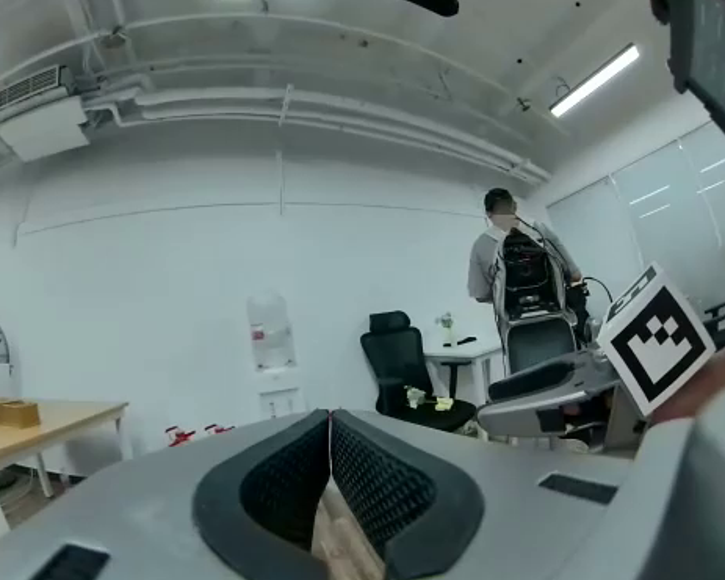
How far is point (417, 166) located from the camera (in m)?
2.610

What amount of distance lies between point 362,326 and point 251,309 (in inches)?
34.02

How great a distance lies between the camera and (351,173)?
219.0 cm

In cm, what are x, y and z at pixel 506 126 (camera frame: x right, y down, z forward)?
(209.8, -228.7, 278.0)

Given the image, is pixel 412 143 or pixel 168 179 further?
pixel 412 143

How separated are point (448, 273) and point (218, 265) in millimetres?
2082

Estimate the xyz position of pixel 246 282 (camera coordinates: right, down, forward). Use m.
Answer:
(-0.822, -0.054, 1.552)

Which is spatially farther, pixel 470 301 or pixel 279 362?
pixel 470 301

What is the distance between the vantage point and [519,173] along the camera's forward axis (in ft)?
9.474

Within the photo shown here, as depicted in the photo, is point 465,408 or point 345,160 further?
point 345,160

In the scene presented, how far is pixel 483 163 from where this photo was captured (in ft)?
8.621

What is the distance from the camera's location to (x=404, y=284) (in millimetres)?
2105

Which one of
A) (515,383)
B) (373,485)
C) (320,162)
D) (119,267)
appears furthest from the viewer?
(320,162)

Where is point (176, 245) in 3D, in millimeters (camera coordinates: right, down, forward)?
(-1340, -339, 1385)

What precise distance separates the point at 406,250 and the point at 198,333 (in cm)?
186.2

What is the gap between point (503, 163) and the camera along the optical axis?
8.802ft

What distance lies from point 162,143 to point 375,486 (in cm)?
265.8

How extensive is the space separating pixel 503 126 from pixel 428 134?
64.56 inches

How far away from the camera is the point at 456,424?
125.0cm

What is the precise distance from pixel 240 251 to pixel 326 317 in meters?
0.816

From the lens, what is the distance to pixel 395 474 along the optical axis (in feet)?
0.217

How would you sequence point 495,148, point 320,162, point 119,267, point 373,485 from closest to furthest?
point 373,485
point 119,267
point 320,162
point 495,148

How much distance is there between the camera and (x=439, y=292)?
2252 millimetres
